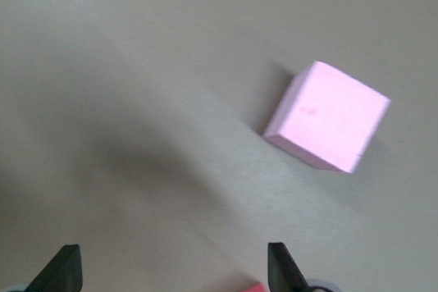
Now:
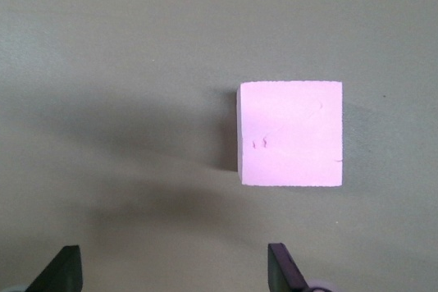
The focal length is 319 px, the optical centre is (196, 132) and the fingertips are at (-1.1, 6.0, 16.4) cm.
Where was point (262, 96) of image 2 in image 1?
[327, 77]
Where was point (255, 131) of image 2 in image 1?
[310, 100]
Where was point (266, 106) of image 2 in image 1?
[327, 86]
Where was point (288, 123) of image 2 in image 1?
[336, 107]
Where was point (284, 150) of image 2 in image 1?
[323, 125]
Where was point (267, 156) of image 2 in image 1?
[309, 122]
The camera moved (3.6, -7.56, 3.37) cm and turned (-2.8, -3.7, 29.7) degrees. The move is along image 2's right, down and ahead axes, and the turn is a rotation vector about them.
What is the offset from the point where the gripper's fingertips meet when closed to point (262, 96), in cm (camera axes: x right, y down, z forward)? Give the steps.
Same point in image 1: (327, 77)
Lens distortion: small
Corrected for the turn = (327, 77) rotated by (2.8, 3.7, -29.7) degrees = (302, -6)
Disparity in y = -6 - 96 = -102 px
Pixels from centre = -6 - 132 = -138 px
Depth = (focal length · move down - pixels from centre · move ahead) / disparity = (319 · (-7.56) - (-138) · 3.37) / (-102) = (-2411.64 - (-465.06)) / (-102) = -1946.58 / (-102) = 19.1 cm
Right of the camera = (x - centre x) · depth / focal length = (262 - 196) · 19.1 / 319 = 4.0 cm
Down from the camera = (y - centre y) · depth / focal length = (96 - 132) · 19.1 / 319 = -2.2 cm
From the fingertips = (right, down, depth) - fingertips = (4.0, -2.2, 19.1) - (-1.1, 6.0, 16.4) = (5.1, -8.2, 2.7) cm
Between the fingers? no
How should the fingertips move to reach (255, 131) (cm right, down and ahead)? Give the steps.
Same point in image 1: (310, 100)
Lens distortion: small
Corrected for the turn = (310, 100) rotated by (2.8, 3.7, -29.7) degrees = (298, 24)
Disparity in y = 24 - 131 = -107 px
Pixels from centre = 24 - 132 = -108 px
Depth = (focal length · move down - pixels from centre · move ahead) / disparity = (319 · (-7.56) - (-108) · 3.37) / (-107) = (-2411.64 - (-363.96)) / (-107) = -2047.68 / (-107) = 19.1 cm
Right of the camera = (x - centre x) · depth / focal length = (255 - 196) · 19.1 / 319 = 3.5 cm
Down from the camera = (y - centre y) · depth / focal length = (131 - 132) · 19.1 / 319 = -0.1 cm
From the fingertips = (right, down, depth) - fingertips = (3.5, -0.1, 19.1) - (-1.1, 6.0, 16.4) = (4.6, -6.1, 2.7) cm
Between the fingers? no
